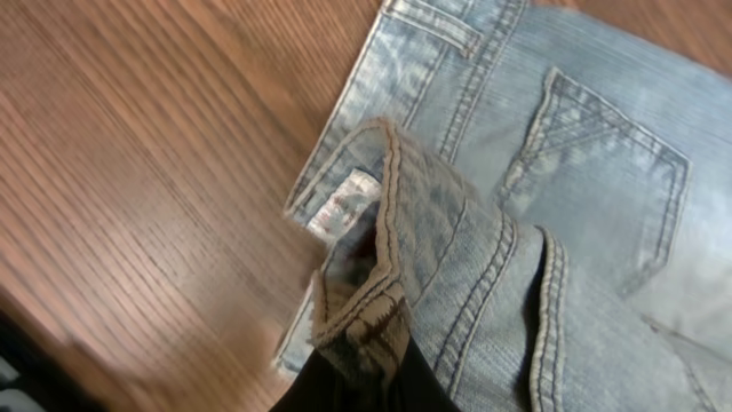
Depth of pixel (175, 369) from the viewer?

224 mm.

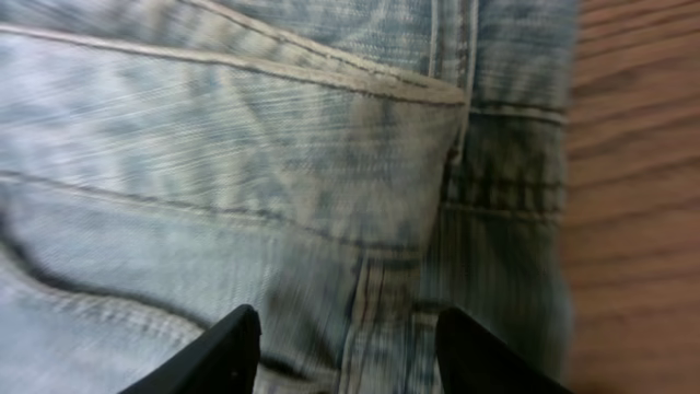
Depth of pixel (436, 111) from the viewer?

106 mm.

